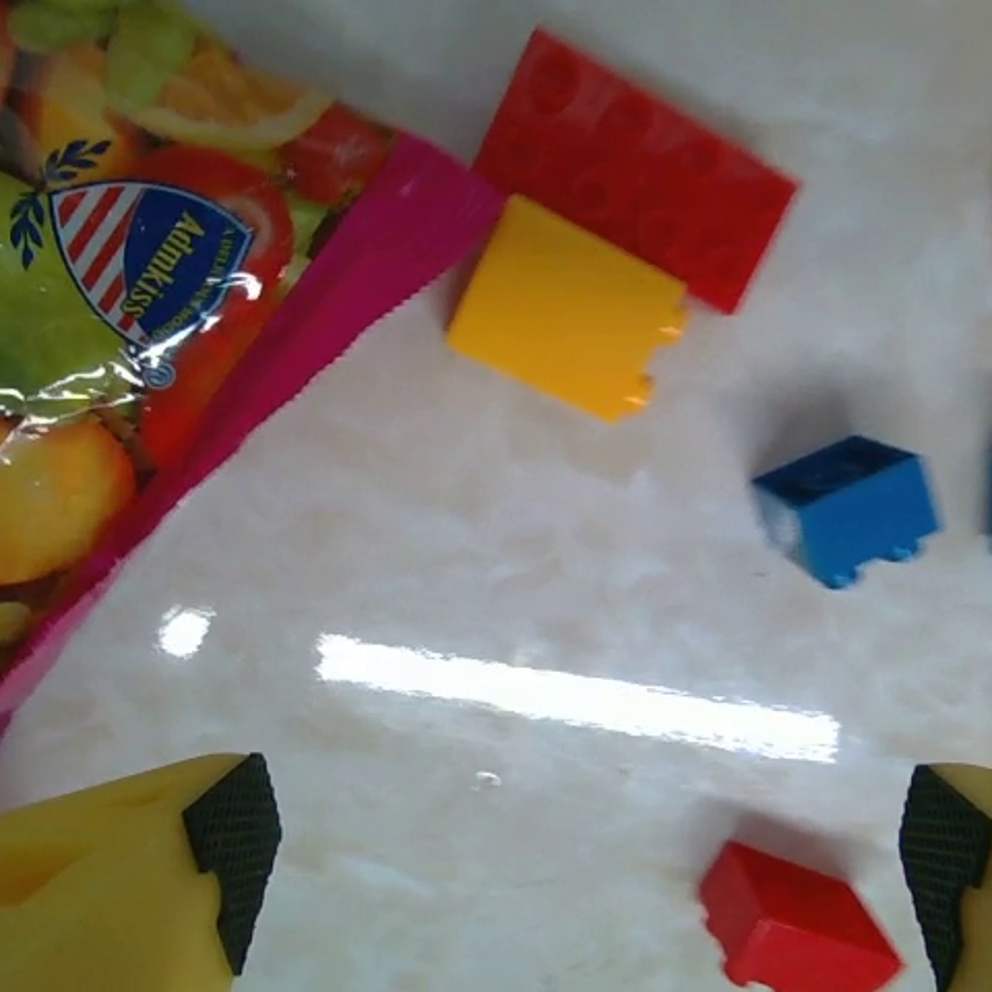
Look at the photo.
* **the small blue lego at pixel column 842, row 507 side relative to gripper (left/right):** right
* **the snack bag at pixel column 172, row 228 camera depth (centimetres):** 14.0
* **fingers to the long red lego at pixel column 585, row 143 forward along the approach axis (centimetres):** 10.7
